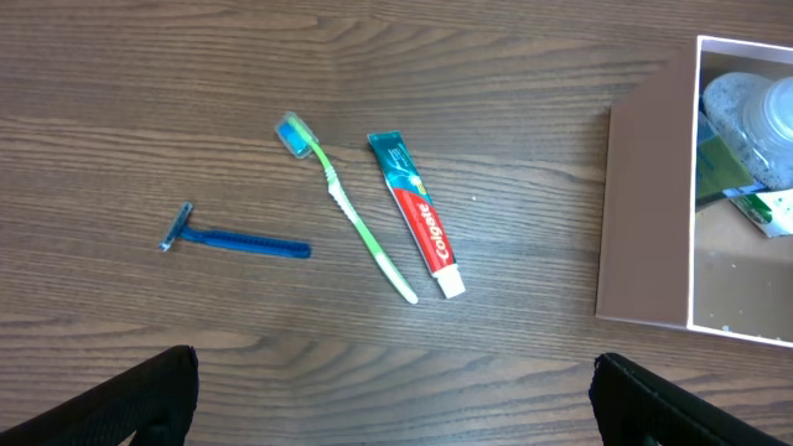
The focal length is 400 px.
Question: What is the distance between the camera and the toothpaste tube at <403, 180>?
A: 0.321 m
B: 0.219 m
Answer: A: 0.321 m

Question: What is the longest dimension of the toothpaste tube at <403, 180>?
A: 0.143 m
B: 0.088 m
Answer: A: 0.143 m

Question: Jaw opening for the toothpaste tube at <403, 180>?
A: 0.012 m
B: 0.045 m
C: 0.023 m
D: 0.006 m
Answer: C: 0.023 m

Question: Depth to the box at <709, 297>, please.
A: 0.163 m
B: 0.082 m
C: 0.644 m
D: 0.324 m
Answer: D: 0.324 m

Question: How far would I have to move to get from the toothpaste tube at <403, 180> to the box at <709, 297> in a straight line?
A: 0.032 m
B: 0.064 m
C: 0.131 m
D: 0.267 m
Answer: D: 0.267 m

